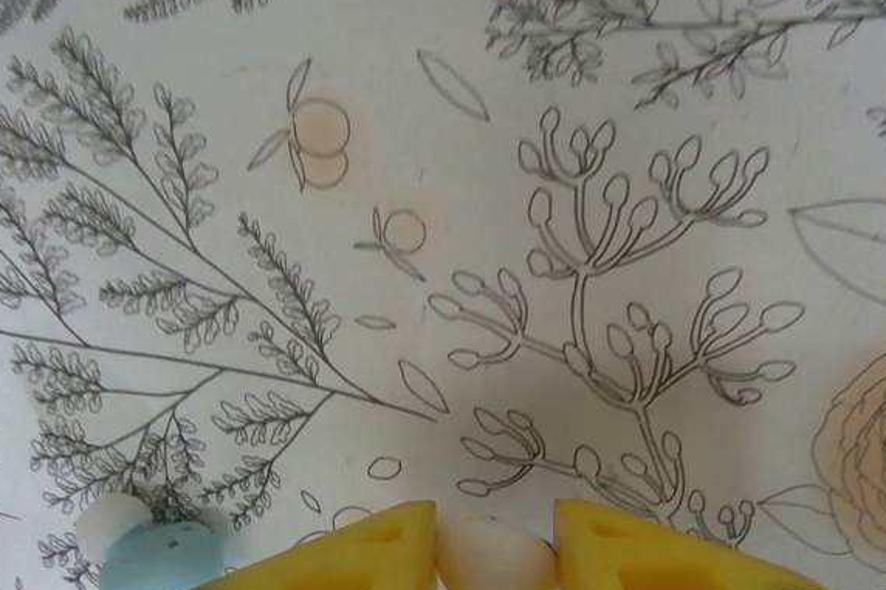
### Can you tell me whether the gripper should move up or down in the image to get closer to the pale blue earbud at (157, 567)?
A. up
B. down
B

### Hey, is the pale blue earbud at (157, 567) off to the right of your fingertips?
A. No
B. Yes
A

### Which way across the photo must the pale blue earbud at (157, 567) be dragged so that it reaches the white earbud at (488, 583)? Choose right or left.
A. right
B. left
A

